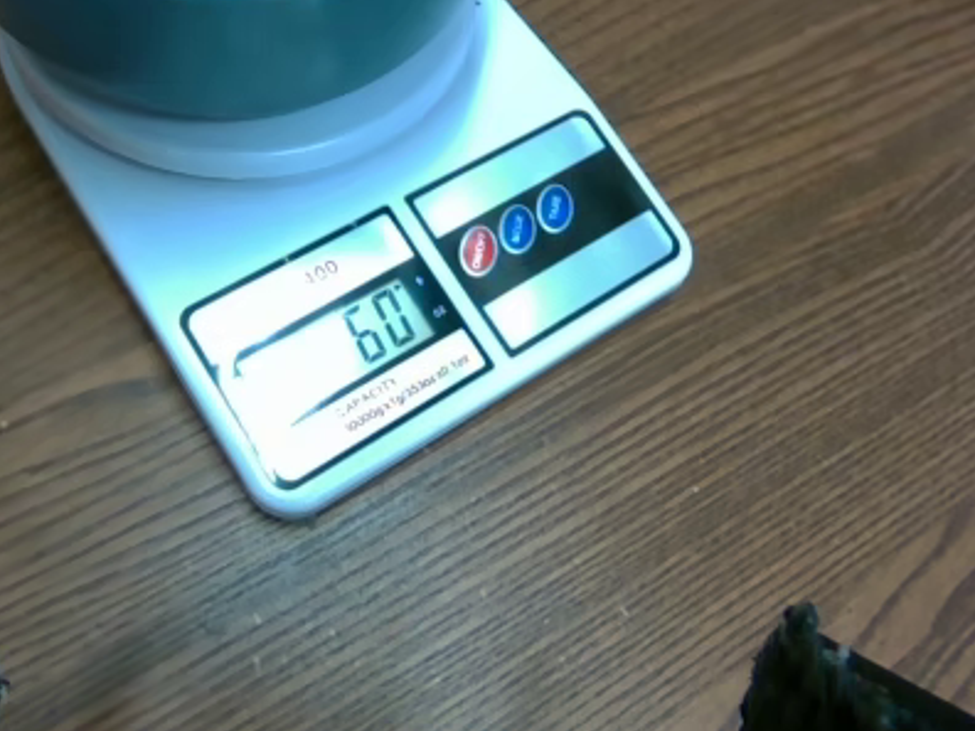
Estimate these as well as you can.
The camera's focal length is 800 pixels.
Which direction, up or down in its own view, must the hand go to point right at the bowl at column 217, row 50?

Up.

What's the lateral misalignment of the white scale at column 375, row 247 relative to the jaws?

0.003m to the left.

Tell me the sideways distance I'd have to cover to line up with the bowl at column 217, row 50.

0.035m to the left.

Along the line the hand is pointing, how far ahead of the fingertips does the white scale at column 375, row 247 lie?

Approximately 0.148m.

